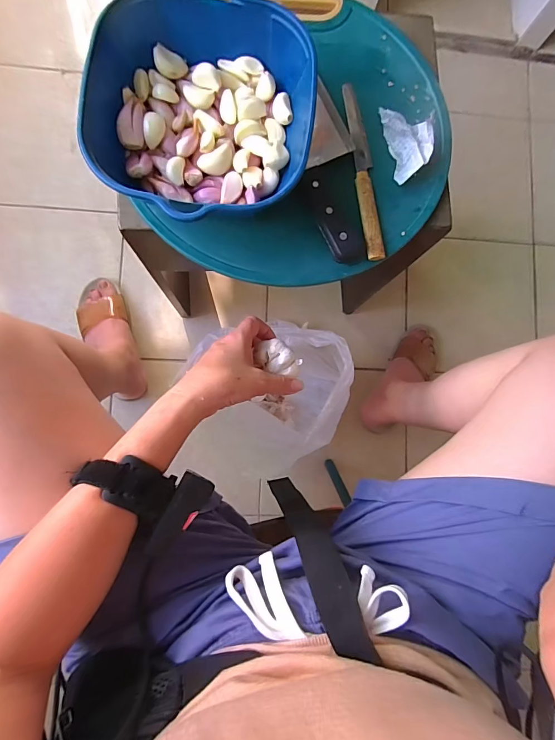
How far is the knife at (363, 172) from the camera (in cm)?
39.5
